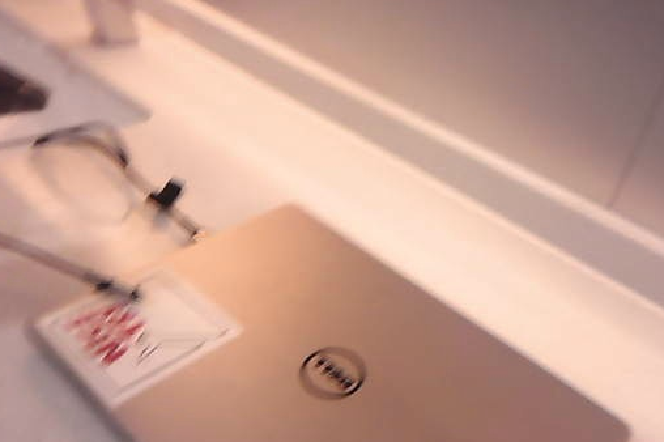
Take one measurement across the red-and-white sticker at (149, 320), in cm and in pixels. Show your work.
True size ≈ 9.3 cm
Endpoints: (69, 368), (199, 292)
Apparent size = √((199 − 69)² + (368 − 292)²) = 151 px
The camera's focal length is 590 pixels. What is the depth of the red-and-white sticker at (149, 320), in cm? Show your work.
Distance = focal length × true size / apparent size = 590 × 9.3 / 151 = 36.3 cm
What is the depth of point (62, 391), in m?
0.363
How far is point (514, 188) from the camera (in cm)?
56.5
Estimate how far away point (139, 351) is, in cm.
36.9
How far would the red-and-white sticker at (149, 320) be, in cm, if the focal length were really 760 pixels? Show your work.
Distance = focal length × true size / apparent size = 760 × 9.3 / 151 = 46.8 cm
